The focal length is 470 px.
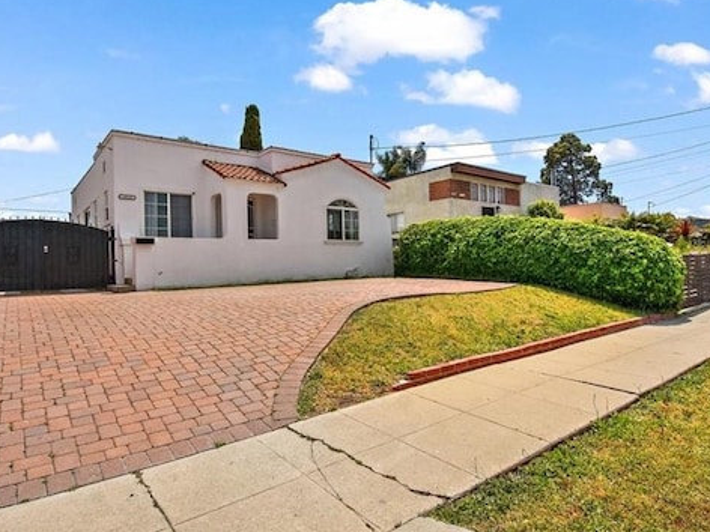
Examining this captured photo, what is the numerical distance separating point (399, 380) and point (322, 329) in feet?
6.05

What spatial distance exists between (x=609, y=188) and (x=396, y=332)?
5848 centimetres

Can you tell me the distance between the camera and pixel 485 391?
549 centimetres

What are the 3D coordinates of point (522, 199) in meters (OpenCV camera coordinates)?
(11.20, -4.47, 31.02)

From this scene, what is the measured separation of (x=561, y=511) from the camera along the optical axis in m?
3.03

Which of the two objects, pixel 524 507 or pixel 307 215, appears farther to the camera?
pixel 307 215

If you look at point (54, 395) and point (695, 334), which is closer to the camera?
point (54, 395)

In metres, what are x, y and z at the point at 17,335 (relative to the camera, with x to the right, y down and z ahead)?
(-4.81, 0.99, 6.84)

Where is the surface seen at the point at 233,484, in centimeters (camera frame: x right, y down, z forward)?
(-86, 156, 338)

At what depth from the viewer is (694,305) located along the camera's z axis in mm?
13209

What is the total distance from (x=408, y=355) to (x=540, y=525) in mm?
3690

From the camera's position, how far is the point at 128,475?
3.51 metres

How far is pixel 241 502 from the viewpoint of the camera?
315cm

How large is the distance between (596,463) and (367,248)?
15158 millimetres

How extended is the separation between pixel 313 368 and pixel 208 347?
1.60m

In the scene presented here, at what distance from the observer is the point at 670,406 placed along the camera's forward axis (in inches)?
195

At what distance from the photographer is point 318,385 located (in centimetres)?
540

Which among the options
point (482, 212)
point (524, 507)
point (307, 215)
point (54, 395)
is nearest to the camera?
point (524, 507)

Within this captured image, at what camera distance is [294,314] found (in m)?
8.41

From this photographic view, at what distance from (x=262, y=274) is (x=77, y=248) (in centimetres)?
532

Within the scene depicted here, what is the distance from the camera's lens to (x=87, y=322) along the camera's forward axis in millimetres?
7889

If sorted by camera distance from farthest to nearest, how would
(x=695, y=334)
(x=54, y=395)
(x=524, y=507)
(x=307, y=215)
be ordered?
(x=307, y=215) → (x=695, y=334) → (x=54, y=395) → (x=524, y=507)

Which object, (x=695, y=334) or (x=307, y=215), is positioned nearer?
(x=695, y=334)
